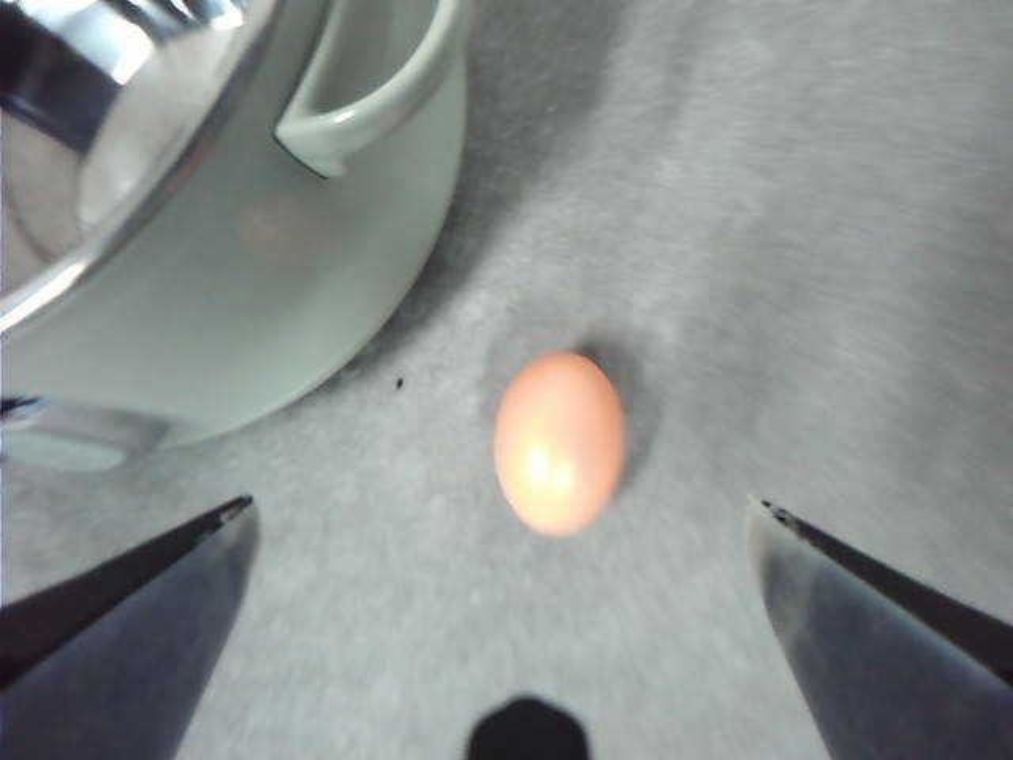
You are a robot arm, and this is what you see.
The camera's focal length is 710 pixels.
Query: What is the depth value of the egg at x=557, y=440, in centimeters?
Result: 22.3
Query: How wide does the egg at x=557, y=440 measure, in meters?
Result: 0.043
